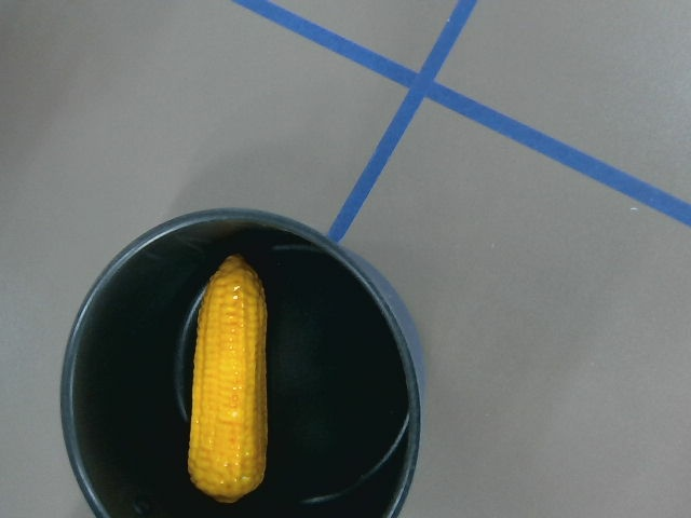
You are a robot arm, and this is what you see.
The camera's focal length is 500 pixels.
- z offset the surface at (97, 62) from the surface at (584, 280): 7.8 centimetres
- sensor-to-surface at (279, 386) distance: 30.4 centimetres
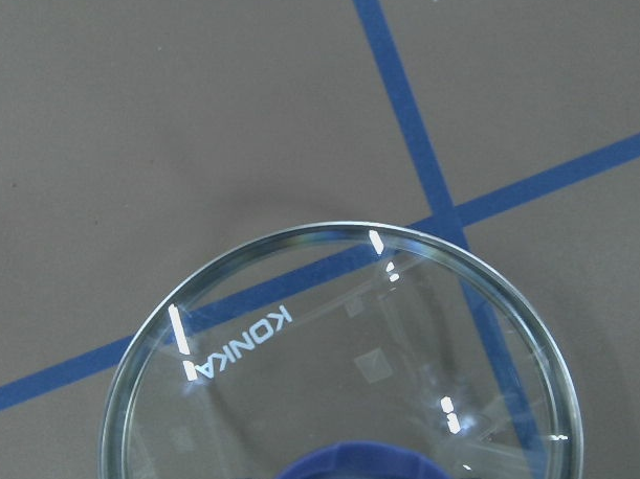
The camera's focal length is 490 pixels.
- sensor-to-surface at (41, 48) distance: 20.2 centimetres
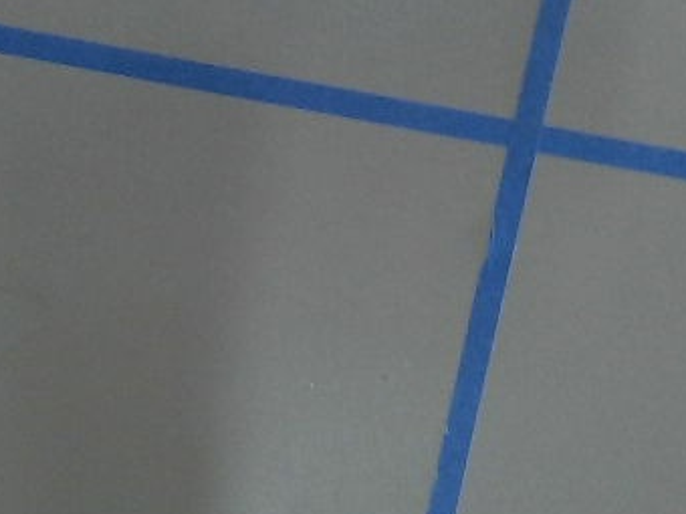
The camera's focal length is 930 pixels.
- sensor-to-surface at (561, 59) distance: 33.3 centimetres
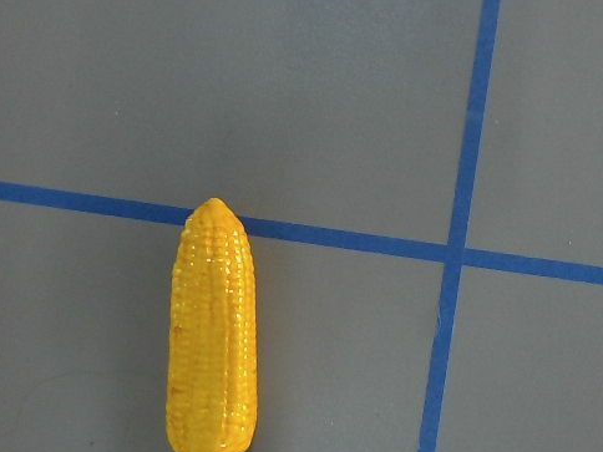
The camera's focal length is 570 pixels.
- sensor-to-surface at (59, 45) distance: 32.8 centimetres
